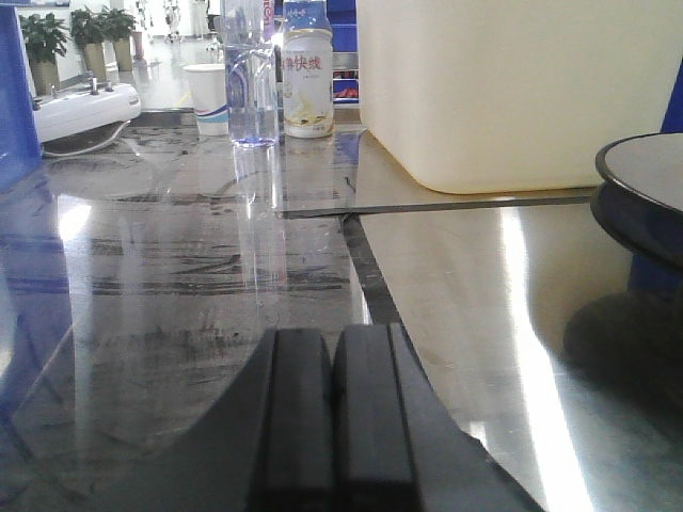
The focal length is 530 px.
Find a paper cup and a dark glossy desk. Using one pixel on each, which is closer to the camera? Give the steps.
Paper cup: at (205, 98), depth ≈ 68.3 cm
Dark glossy desk: at (172, 321), depth ≈ 29.5 cm
Compare the depths: 29.5 < 68.3
Answer: dark glossy desk
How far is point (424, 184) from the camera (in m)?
0.485
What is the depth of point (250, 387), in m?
0.087
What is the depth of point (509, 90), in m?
0.420
